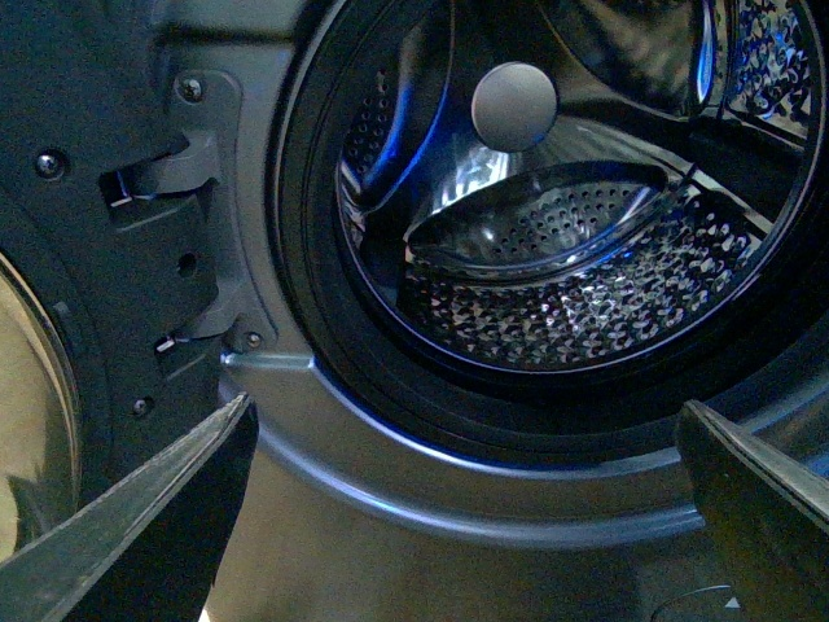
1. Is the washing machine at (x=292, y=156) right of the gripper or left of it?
left
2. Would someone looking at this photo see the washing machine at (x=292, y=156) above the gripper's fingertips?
yes
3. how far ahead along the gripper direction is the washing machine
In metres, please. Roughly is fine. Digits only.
0.20
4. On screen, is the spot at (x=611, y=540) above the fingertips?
no
